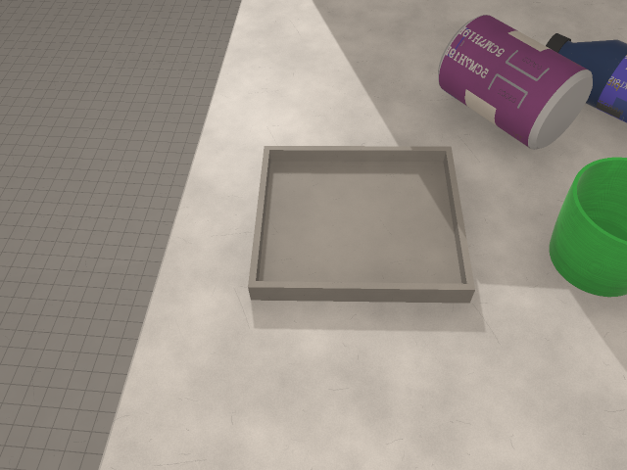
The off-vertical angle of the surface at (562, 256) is 6 degrees.
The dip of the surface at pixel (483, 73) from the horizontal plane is 60 degrees.
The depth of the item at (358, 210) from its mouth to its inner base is 1.3 centimeters.
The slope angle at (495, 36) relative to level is 11 degrees.
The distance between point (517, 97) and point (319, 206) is 18.1 centimeters.
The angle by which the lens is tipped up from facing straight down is 37 degrees.
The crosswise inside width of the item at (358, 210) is 12.9 centimeters.
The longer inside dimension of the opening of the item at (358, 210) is 14.7 centimeters.
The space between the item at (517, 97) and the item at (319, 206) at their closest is 4.7 centimeters.
